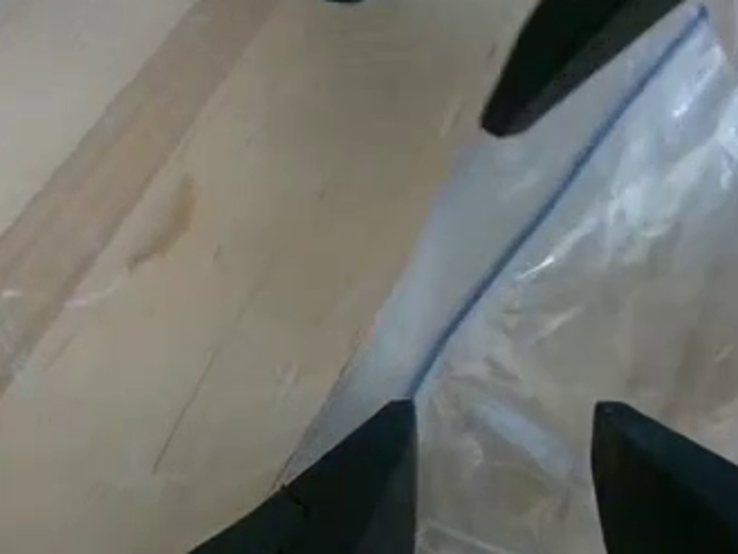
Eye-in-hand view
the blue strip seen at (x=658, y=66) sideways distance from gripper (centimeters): right: 4
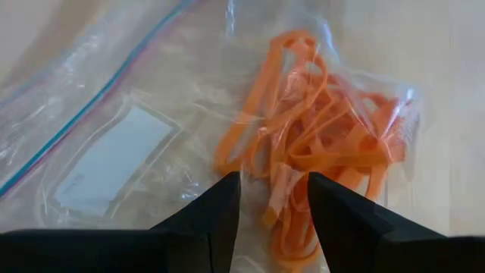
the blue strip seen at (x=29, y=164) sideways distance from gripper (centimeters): left: 9
